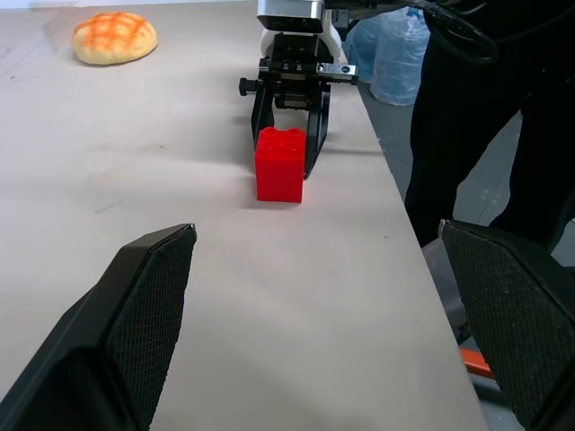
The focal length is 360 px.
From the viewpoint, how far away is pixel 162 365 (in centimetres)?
7.6

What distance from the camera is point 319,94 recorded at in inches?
10.47

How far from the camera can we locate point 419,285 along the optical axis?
0.19 metres

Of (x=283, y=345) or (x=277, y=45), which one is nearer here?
(x=283, y=345)

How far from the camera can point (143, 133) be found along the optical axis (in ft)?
0.94

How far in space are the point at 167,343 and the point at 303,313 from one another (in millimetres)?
101

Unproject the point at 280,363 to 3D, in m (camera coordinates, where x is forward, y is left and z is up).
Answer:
(0.152, 0.003, -0.063)

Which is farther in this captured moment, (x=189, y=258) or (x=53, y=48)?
(x=53, y=48)

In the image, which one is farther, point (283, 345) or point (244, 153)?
point (244, 153)

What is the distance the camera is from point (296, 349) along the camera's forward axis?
158mm

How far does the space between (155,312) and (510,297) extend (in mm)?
72

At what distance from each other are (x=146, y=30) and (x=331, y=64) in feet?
0.86

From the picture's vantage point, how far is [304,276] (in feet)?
0.62

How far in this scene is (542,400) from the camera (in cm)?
6.3

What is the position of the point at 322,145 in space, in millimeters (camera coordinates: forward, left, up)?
(275, -28, 56)

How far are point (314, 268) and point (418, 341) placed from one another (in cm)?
6.2

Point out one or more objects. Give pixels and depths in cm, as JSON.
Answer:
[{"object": "red cube", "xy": [279, 163], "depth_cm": 21.3}]

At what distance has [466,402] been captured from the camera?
14.2cm
